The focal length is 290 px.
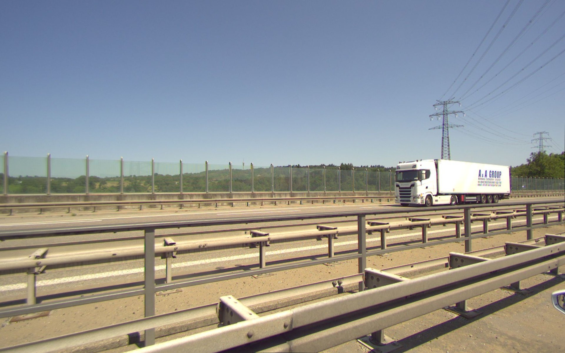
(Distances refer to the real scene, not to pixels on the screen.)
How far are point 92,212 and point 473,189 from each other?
32.1m

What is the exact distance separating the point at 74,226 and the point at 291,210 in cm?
1091

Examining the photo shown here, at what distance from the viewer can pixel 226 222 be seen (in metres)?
12.2

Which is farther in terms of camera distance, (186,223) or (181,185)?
(181,185)

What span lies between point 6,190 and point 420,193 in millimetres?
29348

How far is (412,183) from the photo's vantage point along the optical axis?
84.4 ft

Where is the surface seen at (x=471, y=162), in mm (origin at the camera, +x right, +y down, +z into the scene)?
(18366, -1538, 28417)

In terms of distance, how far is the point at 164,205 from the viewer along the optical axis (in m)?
21.6

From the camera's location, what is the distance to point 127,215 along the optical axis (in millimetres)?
16332

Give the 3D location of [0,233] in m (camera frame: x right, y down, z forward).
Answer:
(-9.47, 1.75, 9.66)

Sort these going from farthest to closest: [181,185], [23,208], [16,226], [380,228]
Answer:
[181,185], [23,208], [16,226], [380,228]

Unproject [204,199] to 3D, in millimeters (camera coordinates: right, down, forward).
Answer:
(-6098, 1518, 21972)

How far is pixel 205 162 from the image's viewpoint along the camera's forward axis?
2337 cm

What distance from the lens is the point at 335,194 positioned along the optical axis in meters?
30.2

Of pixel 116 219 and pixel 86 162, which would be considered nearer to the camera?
pixel 116 219

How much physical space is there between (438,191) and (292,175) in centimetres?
1304

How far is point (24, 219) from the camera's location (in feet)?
47.0

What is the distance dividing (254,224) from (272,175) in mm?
15036

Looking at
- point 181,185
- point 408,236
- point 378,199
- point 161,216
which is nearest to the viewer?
point 408,236

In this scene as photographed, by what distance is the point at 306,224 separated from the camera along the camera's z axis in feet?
37.0

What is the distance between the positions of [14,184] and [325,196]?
2288cm

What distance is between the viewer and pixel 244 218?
532 inches

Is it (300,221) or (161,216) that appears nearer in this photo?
(300,221)
